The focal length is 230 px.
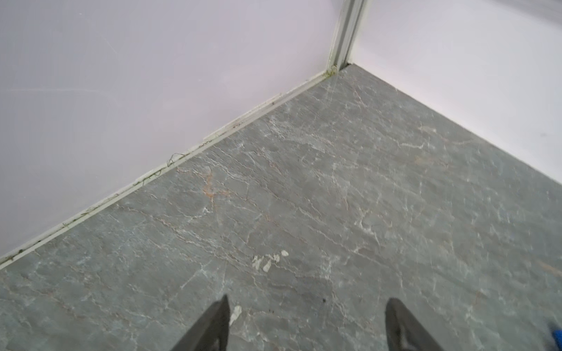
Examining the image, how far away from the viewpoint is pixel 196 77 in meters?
0.29

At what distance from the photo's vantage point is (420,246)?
10.29 inches

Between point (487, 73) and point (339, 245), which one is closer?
point (339, 245)

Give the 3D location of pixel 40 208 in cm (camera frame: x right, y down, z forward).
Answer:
(-21.9, 2.9, 23.6)

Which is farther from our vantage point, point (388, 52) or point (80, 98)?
point (388, 52)

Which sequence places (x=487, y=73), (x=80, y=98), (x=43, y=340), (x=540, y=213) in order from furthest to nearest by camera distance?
(x=487, y=73), (x=540, y=213), (x=80, y=98), (x=43, y=340)

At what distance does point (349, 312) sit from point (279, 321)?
0.07m

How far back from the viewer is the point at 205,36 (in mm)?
274

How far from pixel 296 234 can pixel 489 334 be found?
0.21 metres

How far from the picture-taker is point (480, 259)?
258 millimetres

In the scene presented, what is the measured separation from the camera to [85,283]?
214 millimetres

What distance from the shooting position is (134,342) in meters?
0.19

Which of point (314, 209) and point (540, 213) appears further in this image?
point (540, 213)

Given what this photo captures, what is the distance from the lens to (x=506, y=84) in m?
0.37

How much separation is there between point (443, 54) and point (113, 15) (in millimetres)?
487

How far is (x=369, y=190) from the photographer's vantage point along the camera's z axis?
11.95 inches

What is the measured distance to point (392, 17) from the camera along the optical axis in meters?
0.44

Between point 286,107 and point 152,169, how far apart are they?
211 mm

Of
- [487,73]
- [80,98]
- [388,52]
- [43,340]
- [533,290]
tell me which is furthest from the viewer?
[388,52]

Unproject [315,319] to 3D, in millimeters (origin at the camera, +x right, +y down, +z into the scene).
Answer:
(32, 122, 209)

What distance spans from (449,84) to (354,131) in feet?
0.75

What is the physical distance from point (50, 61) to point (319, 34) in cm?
38.4

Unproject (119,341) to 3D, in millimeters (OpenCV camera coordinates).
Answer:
(-124, 120, 191)
